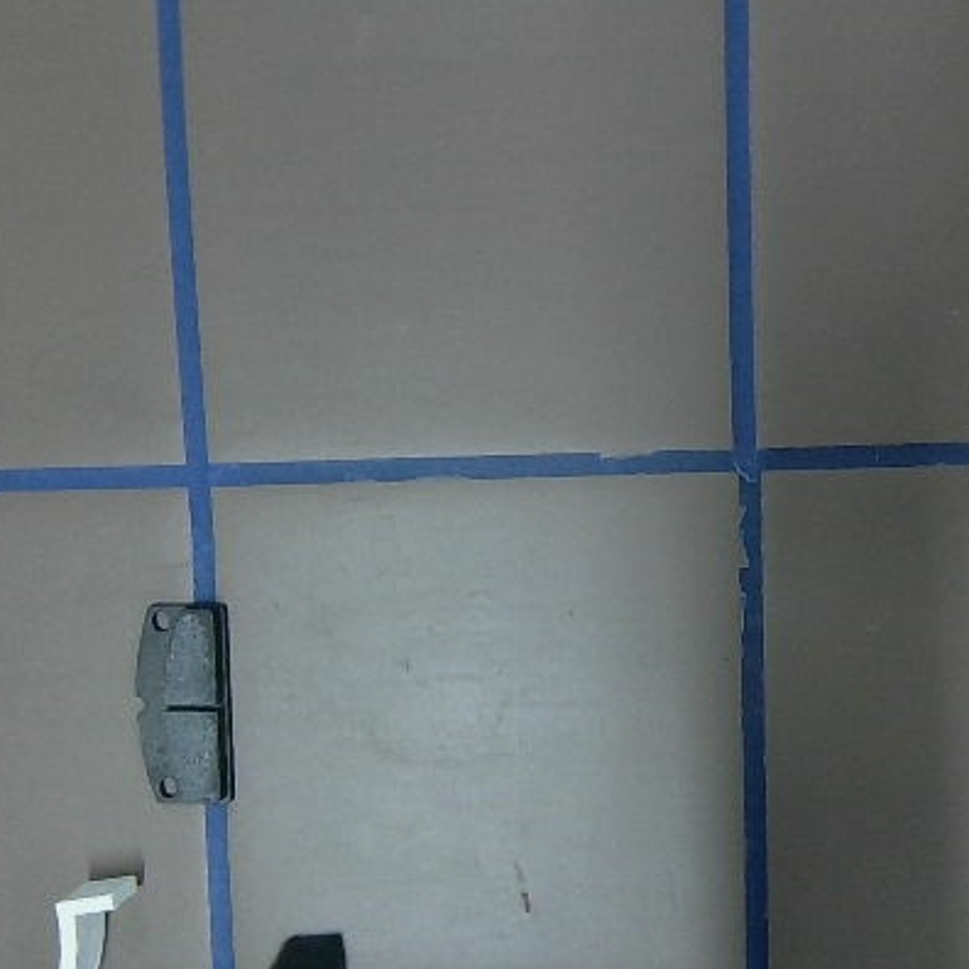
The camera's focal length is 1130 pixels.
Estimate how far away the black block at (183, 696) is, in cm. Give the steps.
Real size ≈ 9.0 cm
Opposite edges: (179, 602), (189, 804)
Size in the image = sqrt((189 - 179)^2 + (804 - 602)^2) = 202 px
Depth = focal length * real size / size in the image = 1130 * 9.0 / 202 = 50.3 cm
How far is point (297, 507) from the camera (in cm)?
49.9
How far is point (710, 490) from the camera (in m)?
0.49
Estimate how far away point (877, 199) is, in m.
0.48
